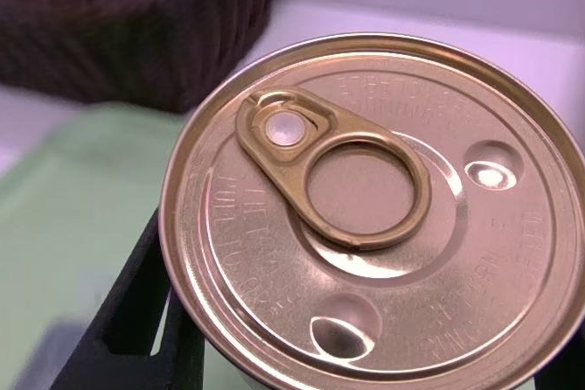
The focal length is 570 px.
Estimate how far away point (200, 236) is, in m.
0.09
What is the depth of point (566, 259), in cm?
8.6
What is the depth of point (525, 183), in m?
0.09
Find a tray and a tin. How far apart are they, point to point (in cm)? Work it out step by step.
Tray: pixel (14, 273), depth ≈ 27.4 cm
Tin: pixel (384, 220), depth ≈ 8.9 cm
Difference across the image ≈ 15.8 cm
Depth difference = 27.4 - 8.9 = 18.5 cm
Total distance = √(difference across the image² + depth difference²) = √(15.8² + 18.5²) = 24.3 cm
